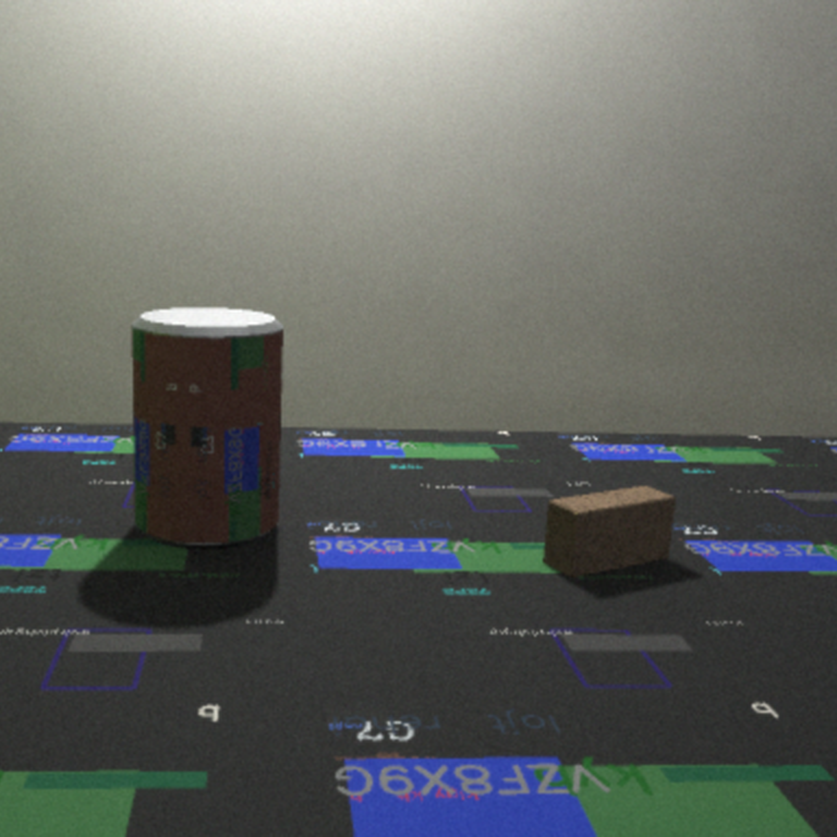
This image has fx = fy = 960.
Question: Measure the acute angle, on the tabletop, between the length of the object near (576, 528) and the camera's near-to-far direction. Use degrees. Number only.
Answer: 57

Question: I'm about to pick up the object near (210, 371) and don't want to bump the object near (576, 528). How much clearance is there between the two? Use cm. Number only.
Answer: 13.5

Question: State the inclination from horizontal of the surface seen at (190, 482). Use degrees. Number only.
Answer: 90

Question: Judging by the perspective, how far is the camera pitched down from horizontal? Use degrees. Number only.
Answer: 13

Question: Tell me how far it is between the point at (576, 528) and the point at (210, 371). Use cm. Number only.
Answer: 18.5

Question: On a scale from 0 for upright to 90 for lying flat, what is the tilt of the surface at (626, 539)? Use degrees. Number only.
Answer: 0

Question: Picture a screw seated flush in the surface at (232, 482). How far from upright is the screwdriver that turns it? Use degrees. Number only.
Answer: 90

